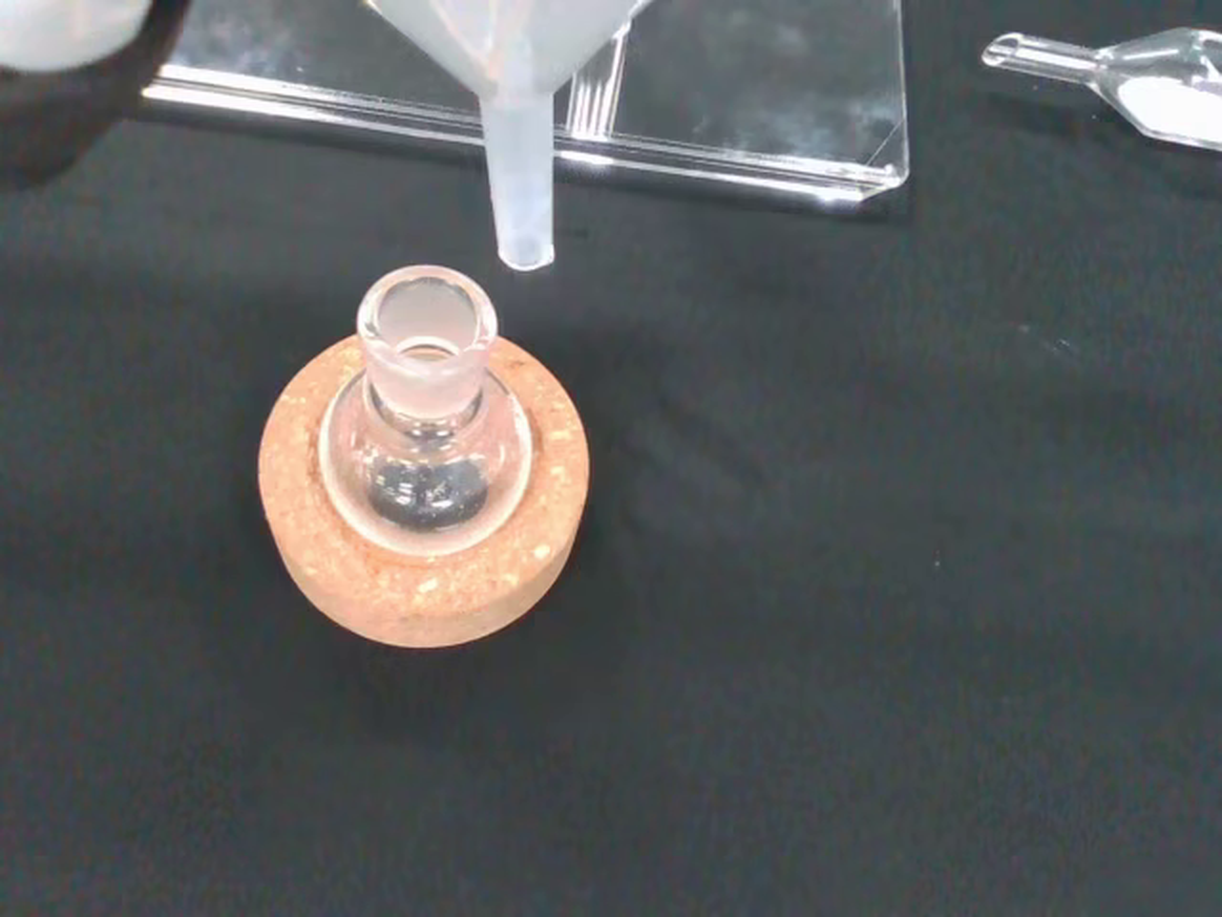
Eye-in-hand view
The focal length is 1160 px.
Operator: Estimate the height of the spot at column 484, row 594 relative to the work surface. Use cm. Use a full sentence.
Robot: Relative to the work surface, the height of the spot at column 484, row 594 is 2.6cm.
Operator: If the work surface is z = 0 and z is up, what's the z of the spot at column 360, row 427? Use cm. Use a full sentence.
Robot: Relative to the work surface, the height of the spot at column 360, row 427 is 4.7cm.
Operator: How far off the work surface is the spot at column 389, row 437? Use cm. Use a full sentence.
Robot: Measured up from the work surface, the spot at column 389, row 437 is at 5.4cm.
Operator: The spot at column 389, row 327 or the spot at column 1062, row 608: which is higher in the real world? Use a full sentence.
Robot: The one that's higher is the spot at column 389, row 327.
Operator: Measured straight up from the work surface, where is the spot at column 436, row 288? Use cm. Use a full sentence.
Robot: Measured up from the work surface, the spot at column 436, row 288 is at 9.0cm.
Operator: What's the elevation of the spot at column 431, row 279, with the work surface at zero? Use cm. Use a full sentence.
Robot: The spot at column 431, row 279 is 9.1cm above the work surface.
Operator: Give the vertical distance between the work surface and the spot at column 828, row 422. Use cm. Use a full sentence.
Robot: The spot at column 828, row 422 is 0.0cm above the work surface.
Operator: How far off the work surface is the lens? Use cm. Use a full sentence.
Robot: The camera is 28.8cm above the work surface.
